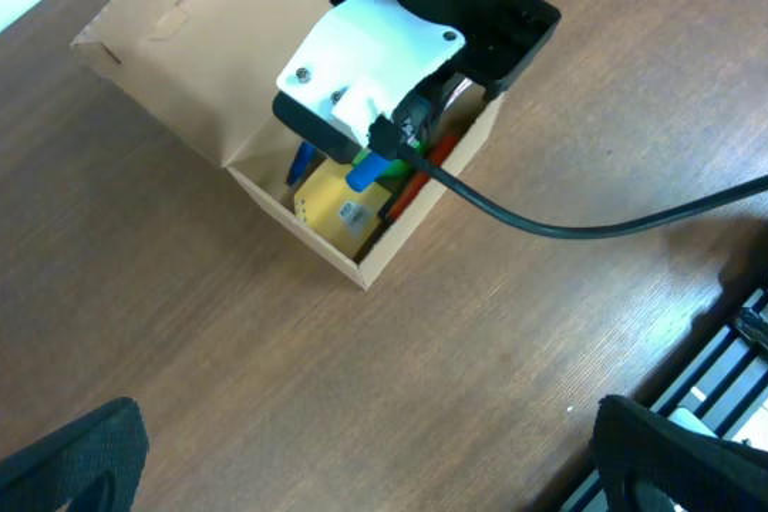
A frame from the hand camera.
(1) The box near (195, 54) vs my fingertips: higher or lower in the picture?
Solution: In the picture, the box near (195, 54) appears higher than the fingertips.
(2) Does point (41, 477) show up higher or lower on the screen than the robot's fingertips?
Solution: Point (41, 477) is lower in the picture.
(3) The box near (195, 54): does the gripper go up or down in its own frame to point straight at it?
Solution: The gripper should go up.
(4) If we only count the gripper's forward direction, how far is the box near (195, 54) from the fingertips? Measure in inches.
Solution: 13.3in forward.
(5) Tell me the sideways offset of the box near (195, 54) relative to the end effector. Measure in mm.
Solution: For the box near (195, 54): 146mm left.
